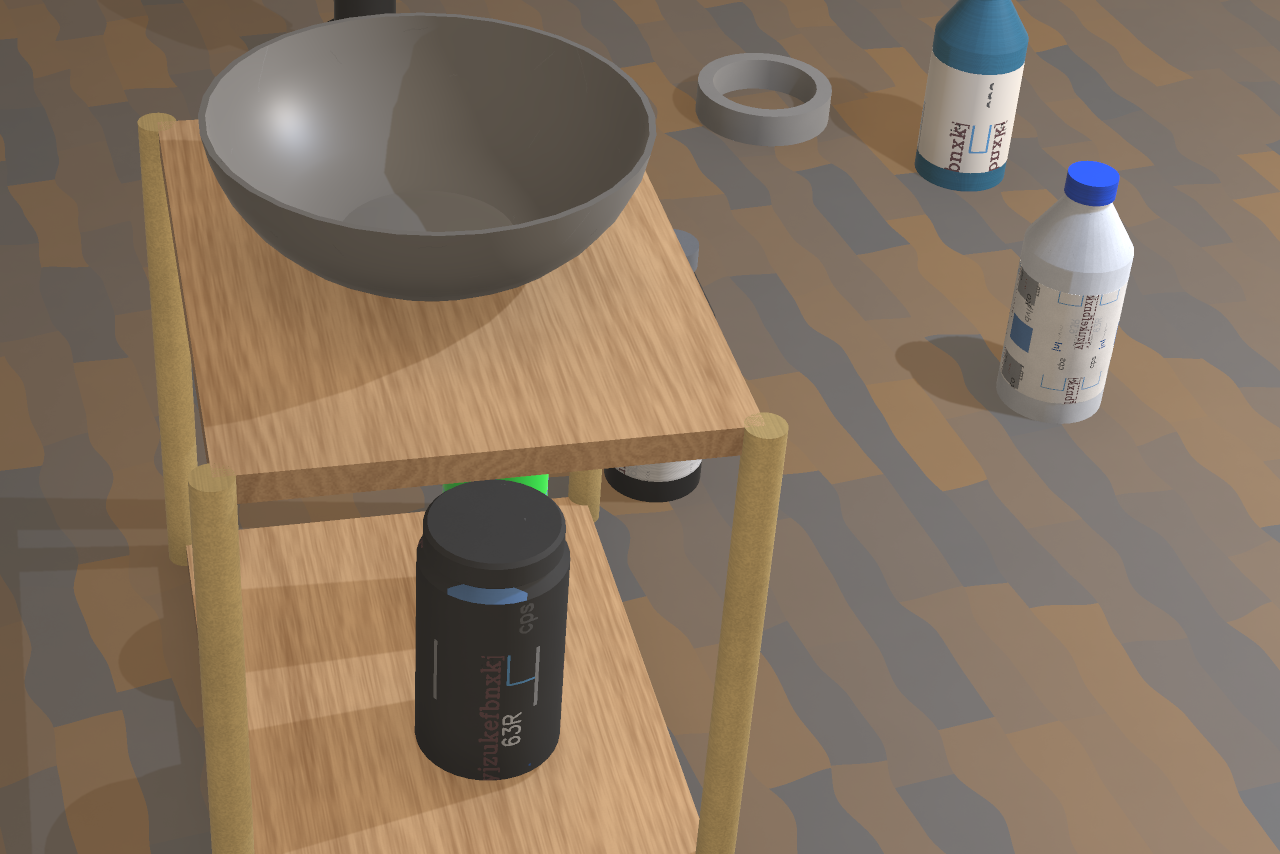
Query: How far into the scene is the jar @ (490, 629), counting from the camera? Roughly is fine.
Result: The camera is 1051 millimetres from the jar @ (490, 629).
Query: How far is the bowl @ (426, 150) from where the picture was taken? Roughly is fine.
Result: I'd estimate 1070 millimetres.
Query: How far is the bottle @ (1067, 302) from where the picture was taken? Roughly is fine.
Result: It's roughly 1359 millimetres from the lens.
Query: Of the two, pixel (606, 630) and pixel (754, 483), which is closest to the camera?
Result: That's pixel (754, 483).
